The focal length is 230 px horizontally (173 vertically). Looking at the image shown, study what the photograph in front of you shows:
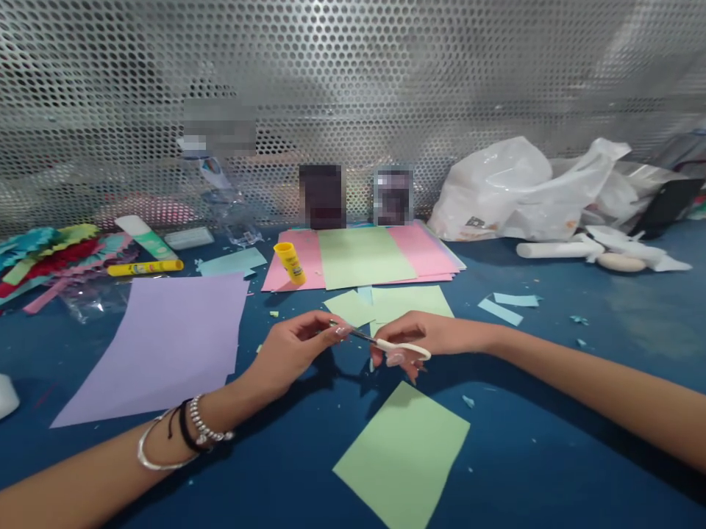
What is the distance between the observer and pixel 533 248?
0.398 meters

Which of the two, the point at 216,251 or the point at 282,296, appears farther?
the point at 216,251

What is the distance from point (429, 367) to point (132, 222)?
506 mm

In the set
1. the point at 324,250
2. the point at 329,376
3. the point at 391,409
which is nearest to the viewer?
the point at 391,409

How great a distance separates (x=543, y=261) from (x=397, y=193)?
33.4 cm

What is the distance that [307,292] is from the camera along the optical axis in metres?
0.357

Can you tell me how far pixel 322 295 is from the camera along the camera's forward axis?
13.80 inches

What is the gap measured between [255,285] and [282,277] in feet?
0.148

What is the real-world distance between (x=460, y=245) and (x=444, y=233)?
1.73 inches

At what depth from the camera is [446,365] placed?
0.243m

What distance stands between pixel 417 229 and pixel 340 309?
300 mm

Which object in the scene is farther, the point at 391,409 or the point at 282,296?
the point at 282,296

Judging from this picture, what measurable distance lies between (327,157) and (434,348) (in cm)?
97.6

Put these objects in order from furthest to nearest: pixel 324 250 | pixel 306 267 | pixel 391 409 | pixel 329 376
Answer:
pixel 324 250
pixel 306 267
pixel 329 376
pixel 391 409

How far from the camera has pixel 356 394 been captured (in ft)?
0.770

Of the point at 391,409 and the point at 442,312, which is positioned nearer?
the point at 391,409

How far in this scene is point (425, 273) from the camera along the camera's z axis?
1.248 feet

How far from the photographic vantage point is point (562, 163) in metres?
0.476

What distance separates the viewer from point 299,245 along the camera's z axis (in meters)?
0.464

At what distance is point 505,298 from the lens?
0.336 metres

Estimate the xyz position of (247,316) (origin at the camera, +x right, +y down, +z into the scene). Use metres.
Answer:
(-0.147, 0.095, 0.321)

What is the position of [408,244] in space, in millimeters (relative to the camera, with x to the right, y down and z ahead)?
(111, -54, 459)

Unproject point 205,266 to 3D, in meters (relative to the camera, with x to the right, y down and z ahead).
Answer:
(-0.265, 0.005, 0.418)
